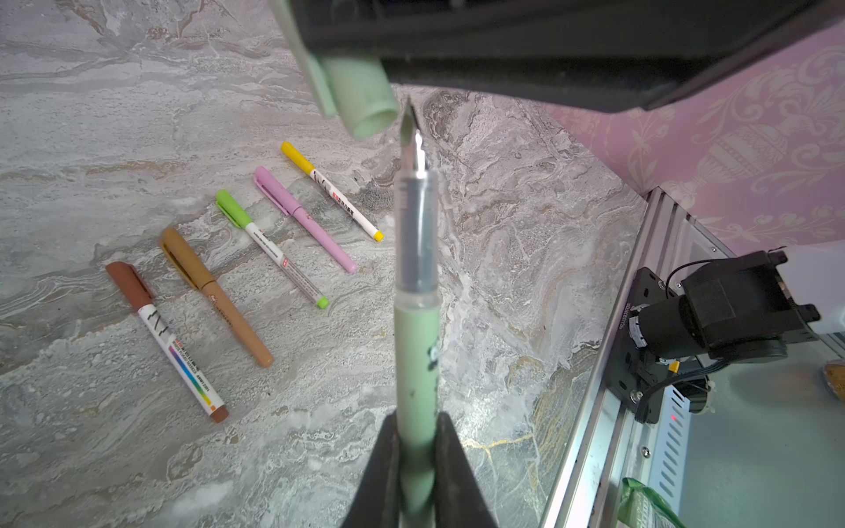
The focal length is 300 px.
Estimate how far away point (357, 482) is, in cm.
22.9
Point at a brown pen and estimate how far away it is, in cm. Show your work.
Location: (177, 250)
Edges: (163, 232), (269, 366)
Apparent span = √((269 - 163)² + (366 - 232)²) = 171 px
Physical span ≈ 13.8 cm
Depth = focal length × physical span / apparent span = 300 × 13.8 / 171 = 24.2 cm
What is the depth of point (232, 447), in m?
0.214
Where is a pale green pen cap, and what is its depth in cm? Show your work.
Location: (233, 211)
Edges: (217, 193), (246, 225)
Apparent span = √((246 - 217)² + (225 - 193)²) = 43 px
Physical span ≈ 4.0 cm
Depth = focal length × physical span / apparent span = 300 × 4.0 / 43 = 27.9 cm
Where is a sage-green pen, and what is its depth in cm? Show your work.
Location: (415, 305)
Edges: (394, 313), (439, 313)
Apparent span = 439 - 394 = 45 px
Physical span ≈ 1.1 cm
Depth = focal length × physical span / apparent span = 300 × 1.1 / 45 = 7.3 cm
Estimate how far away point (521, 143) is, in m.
0.476
